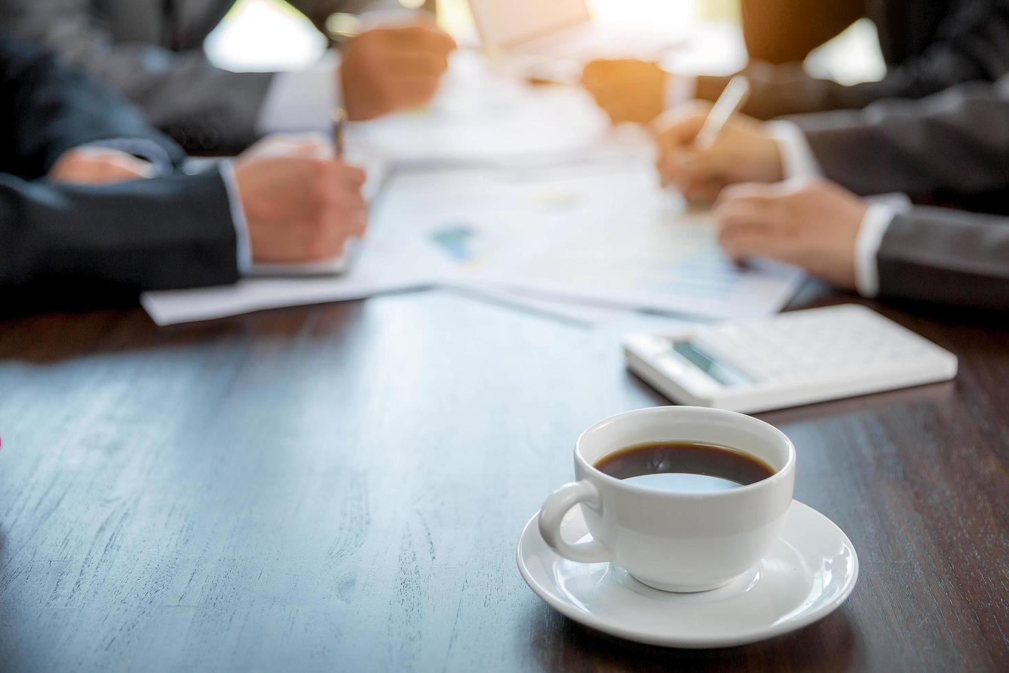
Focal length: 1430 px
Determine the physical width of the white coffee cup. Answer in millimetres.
79 mm

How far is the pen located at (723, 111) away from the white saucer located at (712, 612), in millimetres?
707 mm

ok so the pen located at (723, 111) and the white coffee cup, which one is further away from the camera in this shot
the pen

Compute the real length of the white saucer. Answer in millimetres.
138 mm

